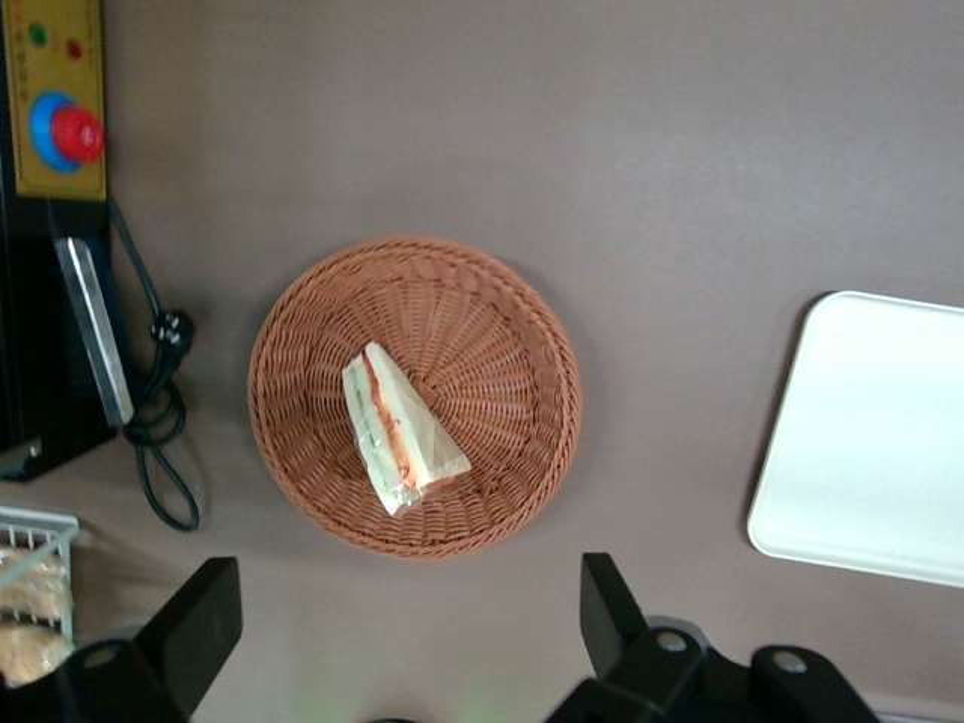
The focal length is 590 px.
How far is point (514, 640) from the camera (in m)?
0.626
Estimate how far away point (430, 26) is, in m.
0.490
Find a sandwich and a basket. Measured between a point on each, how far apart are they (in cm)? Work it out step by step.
Sandwich: at (401, 430), depth ≈ 47.2 cm
Basket: at (512, 324), depth ≈ 52.6 cm
Offset in the image plane ≈ 12.8 cm
Depth offset = 52.6 - 47.2 = 5.4 cm
Straight-line distance = sqrt(offset in the image plane^2 + depth offset^2) = sqrt(12.8^2 + 5.4^2) = 13.9 cm
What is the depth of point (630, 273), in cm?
52.8
